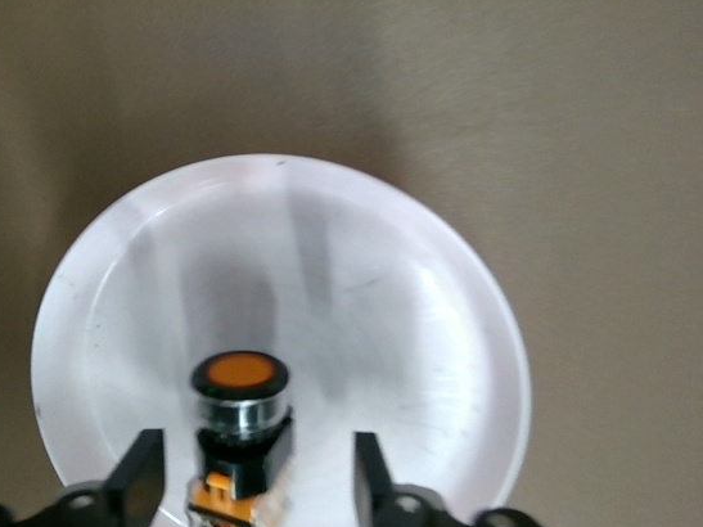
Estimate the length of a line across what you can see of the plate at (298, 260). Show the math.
True size ~ 18.3 cm
Edge pixels: (53, 462), (488, 271)
Size in pixels = sqrt((488 - 53)**2 + (462 - 271)**2) = 475 px
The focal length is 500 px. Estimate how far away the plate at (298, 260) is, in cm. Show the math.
Distance = focal length * true size / size in pixels = 500 * 18.3 / 475 = 19.3 cm
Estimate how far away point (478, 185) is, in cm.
17.8
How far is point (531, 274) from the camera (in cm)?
18.3
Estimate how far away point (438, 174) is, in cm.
17.8
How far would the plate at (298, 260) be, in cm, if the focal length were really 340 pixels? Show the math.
Distance = focal length * true size / size in pixels = 340 * 18.3 / 475 = 13.1 cm
